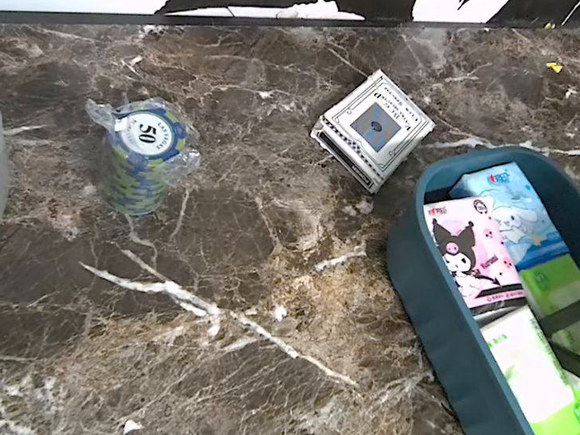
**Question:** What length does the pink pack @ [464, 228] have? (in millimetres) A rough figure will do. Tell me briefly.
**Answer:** About 72 mm.

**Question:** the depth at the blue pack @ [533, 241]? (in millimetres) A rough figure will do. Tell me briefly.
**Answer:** Its depth is about 364 mm.

